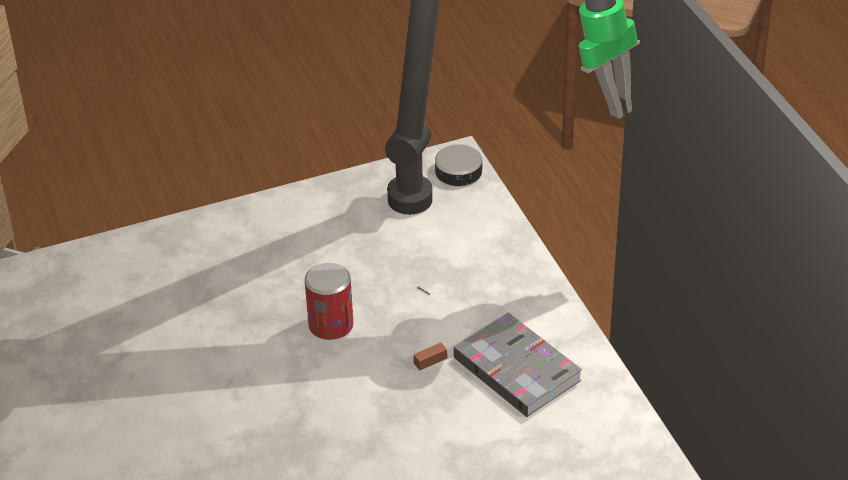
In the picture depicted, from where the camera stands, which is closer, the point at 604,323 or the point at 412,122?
the point at 412,122

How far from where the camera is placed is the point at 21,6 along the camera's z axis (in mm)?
4928

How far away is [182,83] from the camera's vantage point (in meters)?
4.648

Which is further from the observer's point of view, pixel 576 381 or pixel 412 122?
pixel 412 122

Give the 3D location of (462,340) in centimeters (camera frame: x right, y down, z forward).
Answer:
(6.3, 16.3, 289.1)

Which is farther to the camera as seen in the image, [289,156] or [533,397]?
[289,156]

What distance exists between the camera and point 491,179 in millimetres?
3193

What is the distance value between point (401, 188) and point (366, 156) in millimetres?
1308

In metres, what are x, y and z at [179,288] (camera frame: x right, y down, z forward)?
(-0.412, 0.082, 2.997)

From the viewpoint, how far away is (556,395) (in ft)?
9.167

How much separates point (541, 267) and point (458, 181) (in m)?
0.253

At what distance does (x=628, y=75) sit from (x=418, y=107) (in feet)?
1.228

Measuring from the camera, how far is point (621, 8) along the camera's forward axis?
2726mm

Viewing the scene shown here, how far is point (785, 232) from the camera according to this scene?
291.0 centimetres

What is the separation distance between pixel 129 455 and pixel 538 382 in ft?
2.105

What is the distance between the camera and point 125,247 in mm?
3077

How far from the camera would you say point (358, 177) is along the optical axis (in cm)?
320.5
